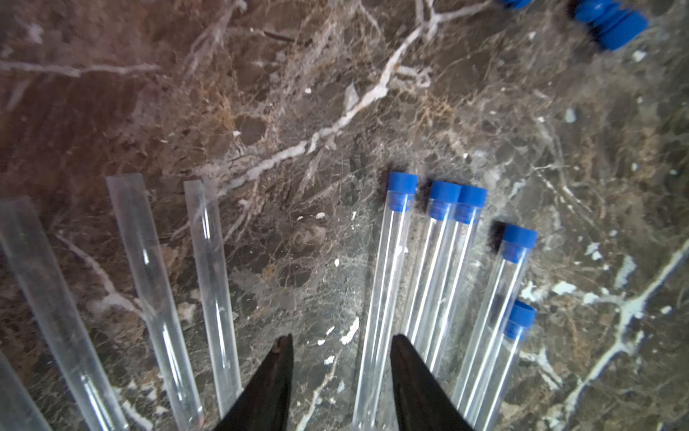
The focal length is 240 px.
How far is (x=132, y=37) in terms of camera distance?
129 mm

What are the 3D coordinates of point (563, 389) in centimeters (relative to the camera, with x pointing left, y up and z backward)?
(-15.6, -11.7, -16.7)

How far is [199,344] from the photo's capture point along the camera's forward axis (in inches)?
5.90

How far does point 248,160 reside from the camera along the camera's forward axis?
0.140 metres

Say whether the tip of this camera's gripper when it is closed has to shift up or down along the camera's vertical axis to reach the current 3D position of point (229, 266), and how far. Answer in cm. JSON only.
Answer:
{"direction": "up", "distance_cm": 1.8}

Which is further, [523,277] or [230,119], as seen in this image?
[523,277]

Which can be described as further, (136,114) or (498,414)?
(498,414)

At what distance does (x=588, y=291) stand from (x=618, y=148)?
8.8cm

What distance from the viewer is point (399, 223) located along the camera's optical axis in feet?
0.484

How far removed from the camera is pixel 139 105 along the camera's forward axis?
13.3 centimetres

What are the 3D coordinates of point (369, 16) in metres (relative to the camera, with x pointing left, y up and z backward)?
(-0.017, 0.101, -0.135)

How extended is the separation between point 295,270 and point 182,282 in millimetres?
68

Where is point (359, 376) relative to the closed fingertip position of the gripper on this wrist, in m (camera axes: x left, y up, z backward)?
(-0.013, -0.052, -0.063)

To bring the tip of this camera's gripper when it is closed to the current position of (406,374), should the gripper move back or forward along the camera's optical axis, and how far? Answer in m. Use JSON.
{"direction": "back", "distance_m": 0.019}

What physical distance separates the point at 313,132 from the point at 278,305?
10.0 cm

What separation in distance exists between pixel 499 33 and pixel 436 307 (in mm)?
158

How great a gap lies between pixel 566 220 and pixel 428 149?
101 millimetres

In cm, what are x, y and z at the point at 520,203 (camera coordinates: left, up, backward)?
(-11.4, 0.4, -15.1)

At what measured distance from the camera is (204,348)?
150 mm

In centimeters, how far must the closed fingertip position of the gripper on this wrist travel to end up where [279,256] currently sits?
6.7

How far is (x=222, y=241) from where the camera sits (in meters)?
0.144

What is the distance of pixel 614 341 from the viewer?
0.542 feet

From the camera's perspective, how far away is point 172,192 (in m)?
0.139

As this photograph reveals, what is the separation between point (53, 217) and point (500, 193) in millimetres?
264
